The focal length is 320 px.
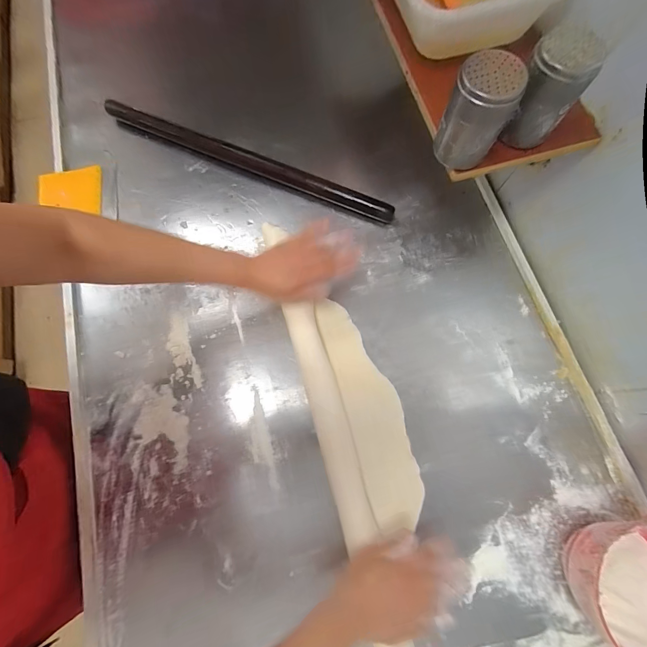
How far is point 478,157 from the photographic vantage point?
38.5cm

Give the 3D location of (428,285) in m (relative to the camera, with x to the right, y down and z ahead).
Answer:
(0.184, -0.066, 0.564)

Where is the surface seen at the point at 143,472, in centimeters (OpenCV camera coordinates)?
(-26.3, 21.8, 47.2)

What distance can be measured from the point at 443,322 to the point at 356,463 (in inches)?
10.60

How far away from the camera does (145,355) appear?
0.516m

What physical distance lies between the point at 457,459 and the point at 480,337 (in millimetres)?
199

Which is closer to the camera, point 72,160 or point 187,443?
point 187,443

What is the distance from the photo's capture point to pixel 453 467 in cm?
48.4

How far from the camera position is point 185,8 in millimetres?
764

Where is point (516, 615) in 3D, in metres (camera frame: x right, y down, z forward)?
(0.260, 0.392, 0.433)

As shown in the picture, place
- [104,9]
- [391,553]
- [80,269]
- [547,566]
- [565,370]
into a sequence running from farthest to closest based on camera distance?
[104,9]
[565,370]
[547,566]
[391,553]
[80,269]

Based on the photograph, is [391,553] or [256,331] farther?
[256,331]

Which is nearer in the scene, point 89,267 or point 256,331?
point 89,267

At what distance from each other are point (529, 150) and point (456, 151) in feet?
0.340

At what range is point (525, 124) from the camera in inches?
14.51

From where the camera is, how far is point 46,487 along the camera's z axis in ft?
1.354

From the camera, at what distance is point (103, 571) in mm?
438

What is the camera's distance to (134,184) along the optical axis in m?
0.609

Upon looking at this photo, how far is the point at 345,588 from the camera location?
353 mm

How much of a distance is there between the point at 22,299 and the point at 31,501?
4.002 feet

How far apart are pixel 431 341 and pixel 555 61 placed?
0.367 m

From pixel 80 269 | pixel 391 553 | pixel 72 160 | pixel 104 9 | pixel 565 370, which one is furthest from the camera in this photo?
pixel 104 9

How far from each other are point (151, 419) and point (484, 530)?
51.7 centimetres
